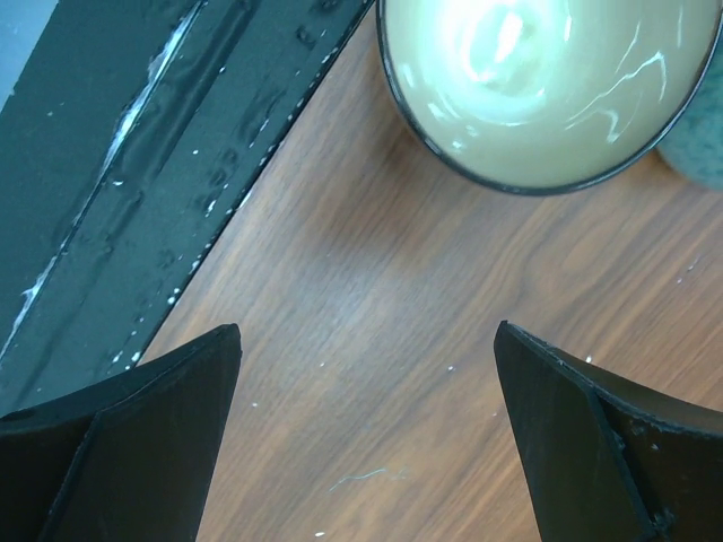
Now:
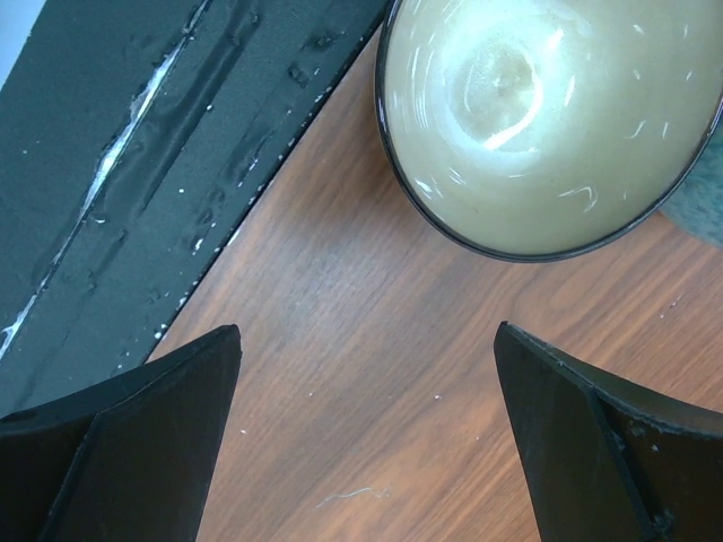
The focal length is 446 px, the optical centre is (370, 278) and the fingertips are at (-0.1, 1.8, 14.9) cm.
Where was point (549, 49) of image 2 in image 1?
out of view
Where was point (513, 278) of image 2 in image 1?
[523, 239]
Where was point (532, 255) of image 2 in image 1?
[540, 189]
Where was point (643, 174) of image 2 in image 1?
[645, 106]
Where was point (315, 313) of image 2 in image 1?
[326, 277]
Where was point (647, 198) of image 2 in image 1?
[651, 128]
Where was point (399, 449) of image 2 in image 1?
[414, 426]
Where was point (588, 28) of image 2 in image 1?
out of view
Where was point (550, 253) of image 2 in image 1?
[558, 186]
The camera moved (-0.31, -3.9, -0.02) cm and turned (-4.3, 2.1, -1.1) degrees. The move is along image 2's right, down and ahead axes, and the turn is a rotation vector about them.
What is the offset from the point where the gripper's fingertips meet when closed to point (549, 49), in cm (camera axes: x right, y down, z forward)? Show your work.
Same point in image 1: out of view, so can't triangulate
Estimated depth ~ 19.2 cm
Right of the camera ~ 7.8 cm
Down from the camera ~ -10.0 cm
From the fingertips = (right, down, depth) - fingertips = (7.8, -10.0, 19.2) - (-0.1, 1.8, 14.9) = (7.9, -11.8, 4.3) cm
Would closing now pinch that exact spot? no
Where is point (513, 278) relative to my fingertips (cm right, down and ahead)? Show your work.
Same point in image 1: (523, 239)
Lens distortion: small
With the camera's turn undone = (523, 239) rotated by (4.3, -2.1, 1.1) degrees = (507, 208)
Shift in y = 208 - 278 = -70 px
Pixels from centre = 208 - 278 = -70 px
Depth = (focal length * move down - pixels from centre * move ahead) / shift = (446 * (-3.9) - (-70) * (-0.02)) / (-70) = (-1739.4 - 1.4) / (-70) = -1740.8 / (-70) = 24.9 cm
Right of the camera = (x - centre x) * depth / focal length = (513 - 370) * 24.9 / 446 = 8.0 cm
Down from the camera = (y - centre y) * depth / focal length = (278 - 278) * 24.9 / 446 = 0.0 cm
From the fingertips = (right, down, depth) - fingertips = (8.0, 0.0, 24.9) - (-0.1, 1.8, 14.9) = (8.1, -1.8, 10.0) cm
Would closing now pinch that exact spot? no
